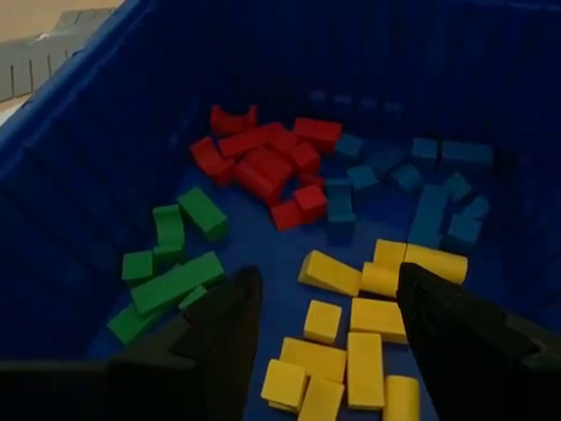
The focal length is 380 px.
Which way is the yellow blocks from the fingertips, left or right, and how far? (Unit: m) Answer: 0.038 m to the right.
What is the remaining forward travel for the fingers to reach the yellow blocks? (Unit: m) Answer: Approx. 0.181 m.
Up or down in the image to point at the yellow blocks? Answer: Down.
